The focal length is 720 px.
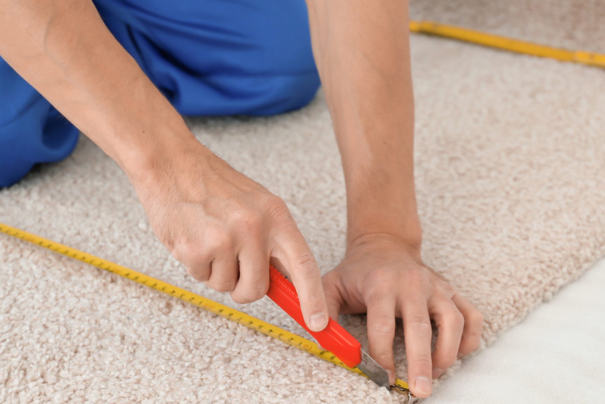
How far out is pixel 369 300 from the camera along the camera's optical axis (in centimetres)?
87

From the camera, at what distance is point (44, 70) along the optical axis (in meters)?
0.82

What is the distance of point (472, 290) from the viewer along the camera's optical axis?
0.99m

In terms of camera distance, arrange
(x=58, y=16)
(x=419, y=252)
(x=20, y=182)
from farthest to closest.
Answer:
(x=20, y=182), (x=419, y=252), (x=58, y=16)

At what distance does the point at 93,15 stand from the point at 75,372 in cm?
42

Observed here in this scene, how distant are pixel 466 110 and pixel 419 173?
30 cm

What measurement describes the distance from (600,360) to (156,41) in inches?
41.0

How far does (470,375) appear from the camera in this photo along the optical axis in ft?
2.89

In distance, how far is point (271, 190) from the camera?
50.1 inches

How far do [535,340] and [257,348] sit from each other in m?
0.37

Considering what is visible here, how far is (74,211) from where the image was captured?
3.99ft

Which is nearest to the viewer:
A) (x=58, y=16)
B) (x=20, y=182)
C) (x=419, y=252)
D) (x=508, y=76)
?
(x=58, y=16)

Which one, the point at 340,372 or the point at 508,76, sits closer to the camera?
the point at 340,372

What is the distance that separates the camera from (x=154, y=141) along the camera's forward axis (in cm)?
82

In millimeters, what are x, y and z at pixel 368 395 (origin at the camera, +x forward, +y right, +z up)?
(814, 76, -221)

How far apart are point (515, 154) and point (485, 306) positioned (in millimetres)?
474

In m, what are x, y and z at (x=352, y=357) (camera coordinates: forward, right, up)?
(0.81, 0.06, -0.18)

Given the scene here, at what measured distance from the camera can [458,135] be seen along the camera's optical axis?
143 centimetres

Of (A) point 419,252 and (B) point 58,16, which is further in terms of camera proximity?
(A) point 419,252

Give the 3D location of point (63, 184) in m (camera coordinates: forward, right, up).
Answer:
(1.31, -0.43, 0.03)

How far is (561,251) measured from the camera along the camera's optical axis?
42.0 inches

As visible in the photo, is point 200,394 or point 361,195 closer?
point 200,394

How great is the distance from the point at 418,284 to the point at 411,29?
1277 mm
